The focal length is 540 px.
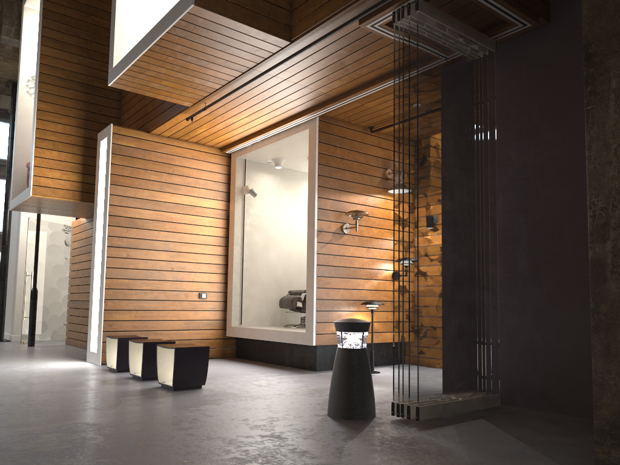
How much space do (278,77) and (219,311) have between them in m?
3.63

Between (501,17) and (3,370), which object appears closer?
(501,17)

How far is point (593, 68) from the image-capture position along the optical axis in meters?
2.01

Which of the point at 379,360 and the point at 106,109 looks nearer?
the point at 379,360

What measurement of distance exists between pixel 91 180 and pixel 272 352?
3.70m

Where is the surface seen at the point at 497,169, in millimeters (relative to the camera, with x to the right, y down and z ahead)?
(1604, -769, 4576)

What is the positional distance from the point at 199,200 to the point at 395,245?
4418mm

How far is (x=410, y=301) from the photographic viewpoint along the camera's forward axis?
3.72 meters

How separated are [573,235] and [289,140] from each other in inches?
156

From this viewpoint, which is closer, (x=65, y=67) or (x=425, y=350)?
(x=425, y=350)

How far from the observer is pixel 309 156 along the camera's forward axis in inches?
254

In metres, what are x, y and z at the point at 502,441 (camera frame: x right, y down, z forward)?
(1.14, 1.08, 3.19)

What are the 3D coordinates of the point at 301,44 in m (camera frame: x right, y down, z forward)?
(-0.07, -1.88, 4.70)

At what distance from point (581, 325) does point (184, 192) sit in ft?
17.6

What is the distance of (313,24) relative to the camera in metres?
4.42

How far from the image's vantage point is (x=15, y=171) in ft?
28.1

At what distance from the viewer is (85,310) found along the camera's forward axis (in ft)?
29.3

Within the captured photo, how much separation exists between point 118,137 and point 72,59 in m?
1.84

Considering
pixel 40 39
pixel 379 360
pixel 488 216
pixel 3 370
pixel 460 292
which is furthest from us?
pixel 40 39

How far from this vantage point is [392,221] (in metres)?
7.10

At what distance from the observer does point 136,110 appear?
7.63m

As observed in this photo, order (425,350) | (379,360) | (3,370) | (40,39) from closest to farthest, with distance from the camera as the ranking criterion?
(425,350), (3,370), (379,360), (40,39)

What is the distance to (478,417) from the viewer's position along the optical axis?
3.87 metres
